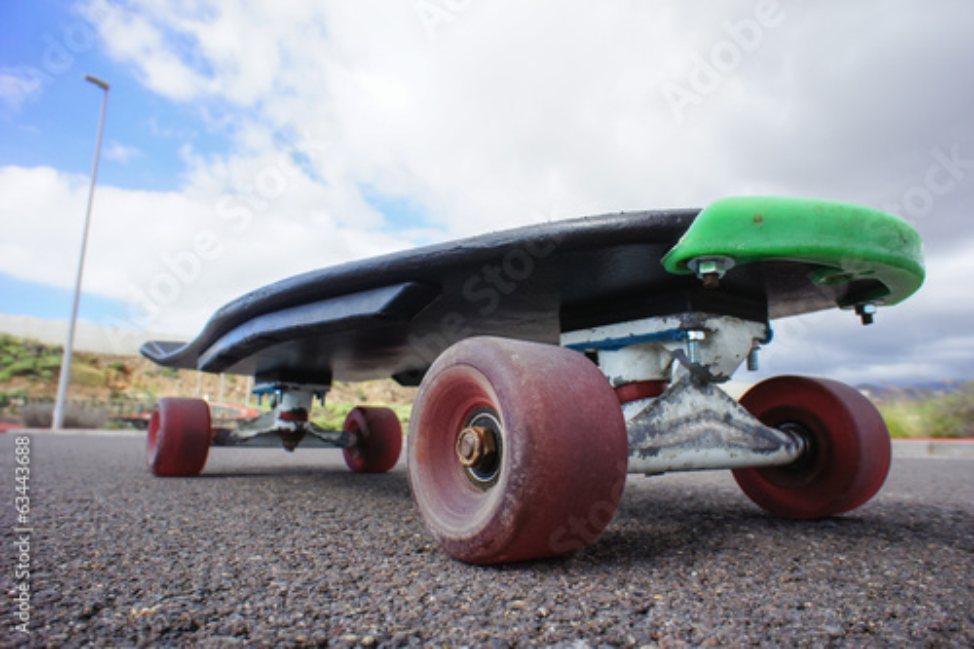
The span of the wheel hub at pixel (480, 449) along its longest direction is 2.5 cm.
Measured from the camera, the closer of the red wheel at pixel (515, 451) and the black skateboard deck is the red wheel.
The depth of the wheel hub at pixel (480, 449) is 22.9 cm.
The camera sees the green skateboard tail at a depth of 24.3 cm.
